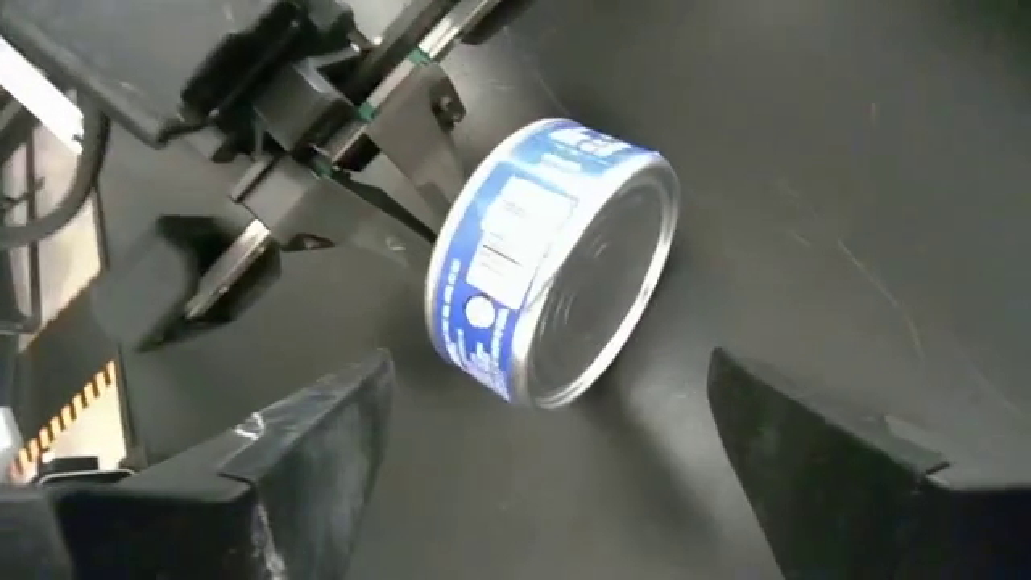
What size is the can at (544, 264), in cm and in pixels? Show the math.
Physical size ≈ 7.3 cm
Edges: (485, 384), (608, 137)
Size in pixels = √((608 - 485)² + (384 - 137)²) = 276 px
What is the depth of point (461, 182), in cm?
17.1
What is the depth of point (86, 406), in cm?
33.3
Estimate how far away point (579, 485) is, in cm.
18.7
